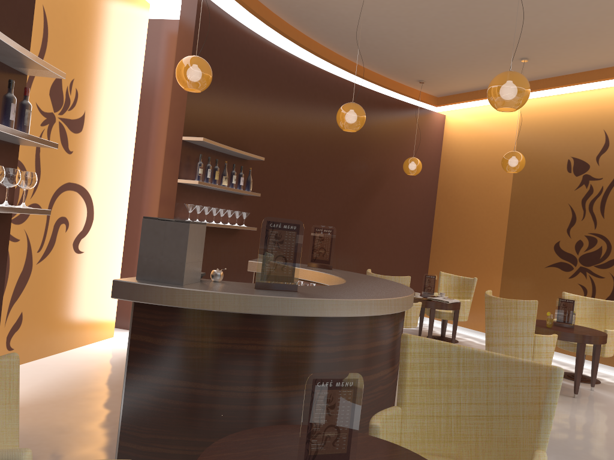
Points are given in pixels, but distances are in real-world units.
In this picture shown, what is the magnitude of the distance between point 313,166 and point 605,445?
4.96m

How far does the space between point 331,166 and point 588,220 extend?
371cm

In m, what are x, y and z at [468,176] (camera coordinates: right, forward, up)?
(2.78, 9.15, 0.92)

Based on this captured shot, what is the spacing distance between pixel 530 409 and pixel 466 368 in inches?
13.8

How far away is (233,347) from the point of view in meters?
2.78

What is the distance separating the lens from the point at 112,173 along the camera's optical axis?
5.67 m

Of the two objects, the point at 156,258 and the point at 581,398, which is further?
the point at 581,398

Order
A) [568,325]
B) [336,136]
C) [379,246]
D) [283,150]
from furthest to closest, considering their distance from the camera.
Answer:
[379,246] → [336,136] → [283,150] → [568,325]

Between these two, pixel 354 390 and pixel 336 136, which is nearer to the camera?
pixel 354 390

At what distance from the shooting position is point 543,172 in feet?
26.4

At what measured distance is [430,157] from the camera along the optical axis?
9521 mm

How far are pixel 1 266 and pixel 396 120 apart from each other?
6903mm

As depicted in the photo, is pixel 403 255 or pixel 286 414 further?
pixel 403 255

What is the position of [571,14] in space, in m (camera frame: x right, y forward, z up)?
(2.77, 5.56, 2.25)

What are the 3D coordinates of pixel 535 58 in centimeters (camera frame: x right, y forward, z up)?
(298, 694, 224)

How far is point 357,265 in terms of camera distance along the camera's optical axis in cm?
861

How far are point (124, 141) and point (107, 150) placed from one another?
319 mm

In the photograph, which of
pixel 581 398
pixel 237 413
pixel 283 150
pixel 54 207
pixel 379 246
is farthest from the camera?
pixel 379 246

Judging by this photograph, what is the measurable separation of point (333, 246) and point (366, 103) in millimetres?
4067

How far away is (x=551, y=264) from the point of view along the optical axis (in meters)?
7.81

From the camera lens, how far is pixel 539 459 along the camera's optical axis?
6.84 feet

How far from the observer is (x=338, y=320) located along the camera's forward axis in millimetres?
3027

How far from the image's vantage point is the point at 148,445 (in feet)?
9.05
